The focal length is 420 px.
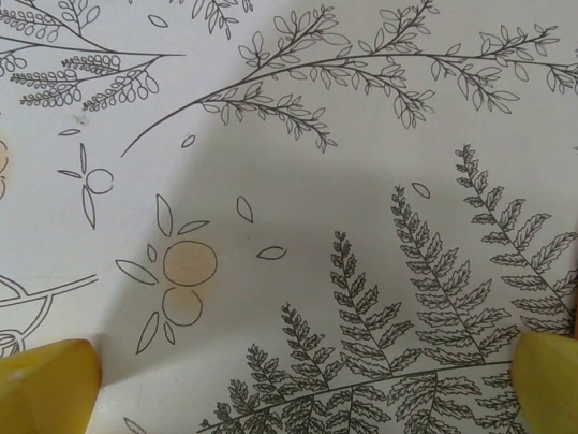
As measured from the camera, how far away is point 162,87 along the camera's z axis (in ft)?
0.35

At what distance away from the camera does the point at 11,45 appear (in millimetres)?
108

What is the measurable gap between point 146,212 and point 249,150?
0.095 ft

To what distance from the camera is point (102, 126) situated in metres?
0.10

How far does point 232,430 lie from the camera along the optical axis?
9.5 cm

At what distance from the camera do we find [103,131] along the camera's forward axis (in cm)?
10.4

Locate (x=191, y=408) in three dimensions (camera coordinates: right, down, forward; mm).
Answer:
(-22, 43, 96)

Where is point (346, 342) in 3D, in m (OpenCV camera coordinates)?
(0.013, 0.029, 0.097)

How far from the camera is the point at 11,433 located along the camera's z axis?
0.230ft

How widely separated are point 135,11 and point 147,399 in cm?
9.6

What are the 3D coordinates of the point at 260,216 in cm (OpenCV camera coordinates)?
(-0.7, 0.0, 10.1)

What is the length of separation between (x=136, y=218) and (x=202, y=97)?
0.112ft

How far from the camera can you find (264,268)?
0.10 m

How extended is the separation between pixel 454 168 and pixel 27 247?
0.10 metres

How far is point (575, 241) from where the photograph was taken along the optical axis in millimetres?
98

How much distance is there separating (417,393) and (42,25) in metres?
0.13

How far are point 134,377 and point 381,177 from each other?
0.244 feet

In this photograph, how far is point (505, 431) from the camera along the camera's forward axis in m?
0.09
